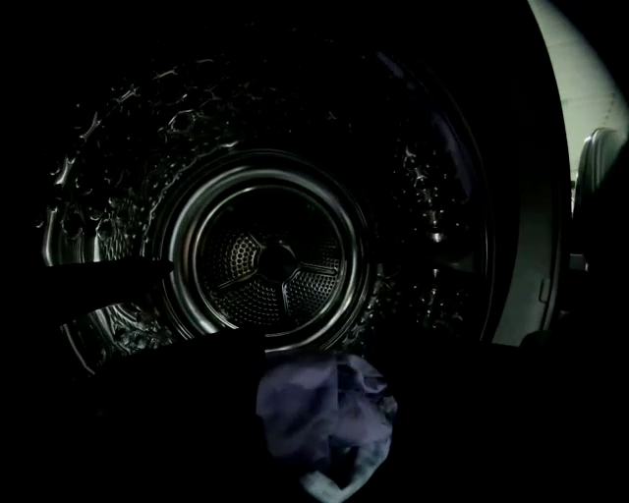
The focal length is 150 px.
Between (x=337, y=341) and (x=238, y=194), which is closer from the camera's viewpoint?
(x=238, y=194)

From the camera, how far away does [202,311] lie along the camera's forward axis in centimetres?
30.3

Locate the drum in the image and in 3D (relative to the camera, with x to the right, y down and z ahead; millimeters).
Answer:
[280, 260], at (-96, 24, 386)

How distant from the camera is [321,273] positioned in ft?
1.418

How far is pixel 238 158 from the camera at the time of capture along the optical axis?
0.287m

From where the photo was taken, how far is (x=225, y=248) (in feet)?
1.102

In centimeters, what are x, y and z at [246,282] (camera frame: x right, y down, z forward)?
(-18.2, 7.9, 35.7)

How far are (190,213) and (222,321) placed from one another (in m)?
0.277

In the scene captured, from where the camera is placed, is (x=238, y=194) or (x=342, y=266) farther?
(x=342, y=266)

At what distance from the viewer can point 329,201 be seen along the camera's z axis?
41.8 centimetres

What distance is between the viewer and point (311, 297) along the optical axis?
0.419 meters

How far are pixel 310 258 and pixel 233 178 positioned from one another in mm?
288

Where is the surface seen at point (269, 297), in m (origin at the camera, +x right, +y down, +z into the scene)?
(-0.126, 0.122, 0.378)

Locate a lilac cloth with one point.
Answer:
(324,423)

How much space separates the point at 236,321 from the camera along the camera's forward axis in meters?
0.346

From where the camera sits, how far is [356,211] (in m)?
0.432

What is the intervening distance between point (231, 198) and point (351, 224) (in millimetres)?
337

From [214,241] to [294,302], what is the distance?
10.36 inches
